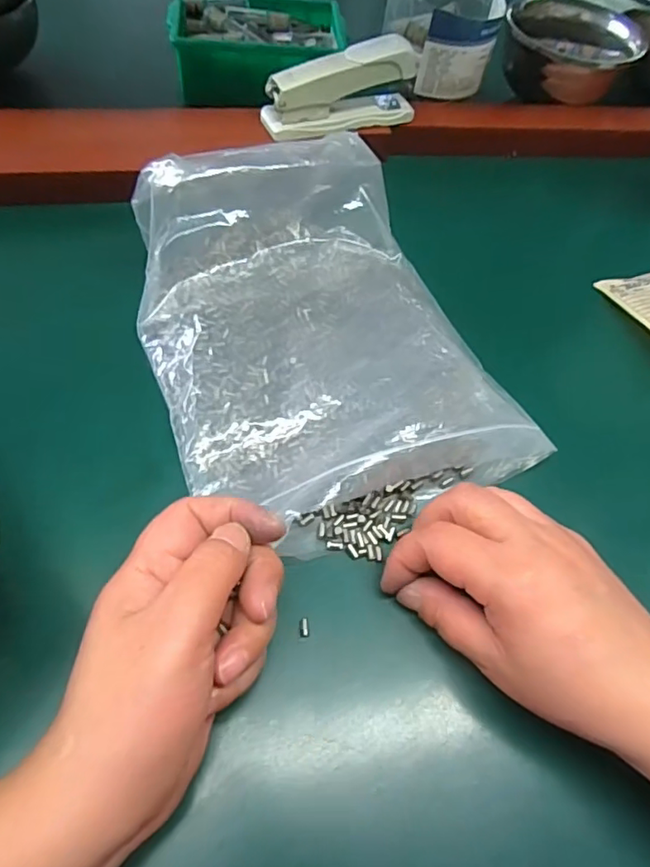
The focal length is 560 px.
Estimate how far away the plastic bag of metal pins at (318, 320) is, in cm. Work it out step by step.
Edge pixels: (145, 166), (382, 557)
Real span ≈ 25.8 cm
Span in pixels = √((382 − 145)² + (557 − 166)²) = 457 px
Depth = focal length × real span ÷ span in pixels = 560 × 25.8 ÷ 457 = 31.6 cm
